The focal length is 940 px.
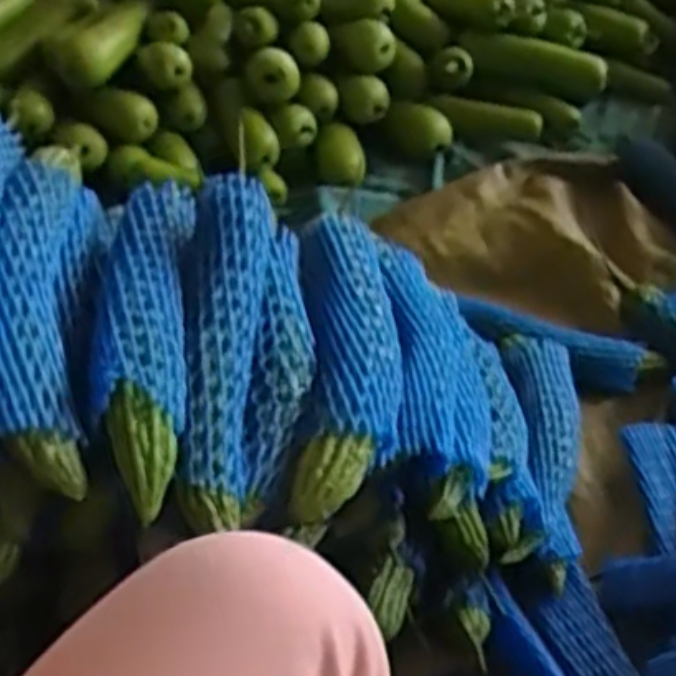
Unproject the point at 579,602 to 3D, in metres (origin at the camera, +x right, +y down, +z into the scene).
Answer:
(0.205, 0.225, 0.796)

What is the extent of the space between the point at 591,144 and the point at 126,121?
66.6 centimetres

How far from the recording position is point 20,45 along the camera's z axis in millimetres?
1344

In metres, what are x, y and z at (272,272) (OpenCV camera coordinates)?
(-0.047, -0.048, 0.684)

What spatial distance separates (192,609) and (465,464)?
0.337 meters

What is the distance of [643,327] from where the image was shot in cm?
100.7

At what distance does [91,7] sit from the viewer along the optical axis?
1.385m

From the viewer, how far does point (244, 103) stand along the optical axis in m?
1.321

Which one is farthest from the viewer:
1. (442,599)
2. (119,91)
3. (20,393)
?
(119,91)

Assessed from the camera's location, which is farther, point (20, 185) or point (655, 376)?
point (655, 376)

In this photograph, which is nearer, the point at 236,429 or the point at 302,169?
the point at 236,429

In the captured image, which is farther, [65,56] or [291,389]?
[65,56]

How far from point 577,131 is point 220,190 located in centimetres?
83.9

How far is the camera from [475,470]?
690 mm

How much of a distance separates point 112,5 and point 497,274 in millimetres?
705

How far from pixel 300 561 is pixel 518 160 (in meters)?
0.963

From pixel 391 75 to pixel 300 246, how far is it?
715 mm

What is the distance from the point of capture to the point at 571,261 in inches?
43.99

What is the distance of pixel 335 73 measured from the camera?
4.391 feet

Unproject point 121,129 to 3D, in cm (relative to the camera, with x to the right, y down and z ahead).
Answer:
(-29.9, -28.8, 129.6)

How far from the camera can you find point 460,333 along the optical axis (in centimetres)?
81.4

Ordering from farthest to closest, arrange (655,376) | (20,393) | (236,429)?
1. (655,376)
2. (236,429)
3. (20,393)

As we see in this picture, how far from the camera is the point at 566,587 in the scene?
0.806m
